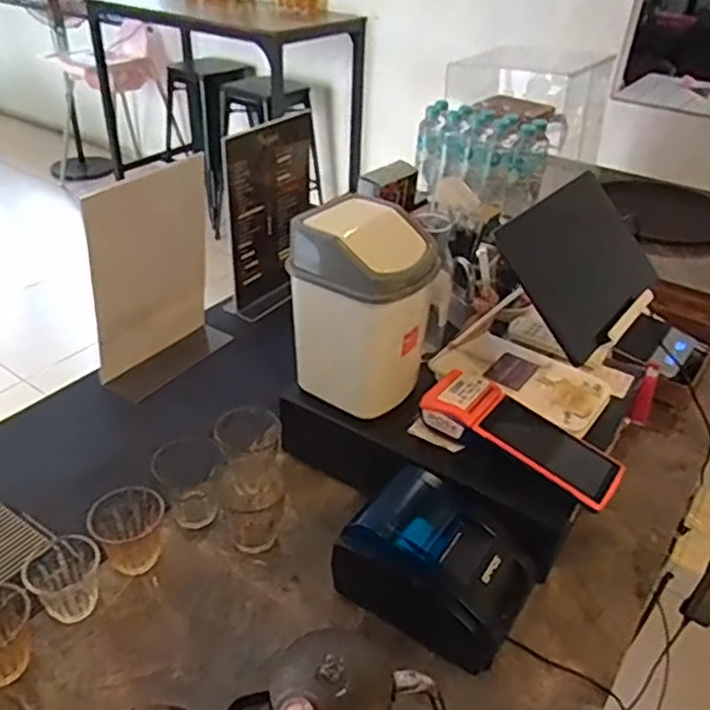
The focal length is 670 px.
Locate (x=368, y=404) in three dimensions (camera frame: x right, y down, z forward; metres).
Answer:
(0.016, 0.057, 0.782)

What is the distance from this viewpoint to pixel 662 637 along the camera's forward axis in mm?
1285

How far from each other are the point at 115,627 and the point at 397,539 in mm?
297

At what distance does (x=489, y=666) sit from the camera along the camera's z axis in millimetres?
624

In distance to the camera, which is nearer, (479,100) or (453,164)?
(453,164)

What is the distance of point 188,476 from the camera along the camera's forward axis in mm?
849

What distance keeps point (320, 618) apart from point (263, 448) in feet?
0.686

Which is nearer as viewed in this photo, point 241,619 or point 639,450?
point 241,619

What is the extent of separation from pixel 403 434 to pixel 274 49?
213.6 cm

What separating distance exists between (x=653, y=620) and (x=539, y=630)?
0.740 m

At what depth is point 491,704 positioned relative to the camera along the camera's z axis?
0.619 meters

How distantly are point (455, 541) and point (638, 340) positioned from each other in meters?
0.540

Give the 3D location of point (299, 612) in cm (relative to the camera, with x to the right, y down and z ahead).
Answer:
(-5.7, 26.4, 68.7)

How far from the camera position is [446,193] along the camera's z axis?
128.7 cm

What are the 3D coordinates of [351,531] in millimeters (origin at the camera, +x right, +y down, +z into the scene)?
(-3, 174, 660)

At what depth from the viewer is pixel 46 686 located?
61.8 cm

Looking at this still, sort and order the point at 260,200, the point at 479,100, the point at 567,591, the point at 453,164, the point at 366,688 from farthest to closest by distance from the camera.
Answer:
the point at 479,100 → the point at 453,164 → the point at 260,200 → the point at 567,591 → the point at 366,688

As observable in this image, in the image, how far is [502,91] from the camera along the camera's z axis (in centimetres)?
165.5

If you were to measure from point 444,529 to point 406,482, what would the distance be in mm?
62

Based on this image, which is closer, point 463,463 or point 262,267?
point 463,463

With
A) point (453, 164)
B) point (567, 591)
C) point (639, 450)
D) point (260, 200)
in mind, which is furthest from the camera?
point (453, 164)

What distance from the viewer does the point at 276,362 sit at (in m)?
1.046

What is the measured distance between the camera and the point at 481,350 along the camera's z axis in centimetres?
86.9
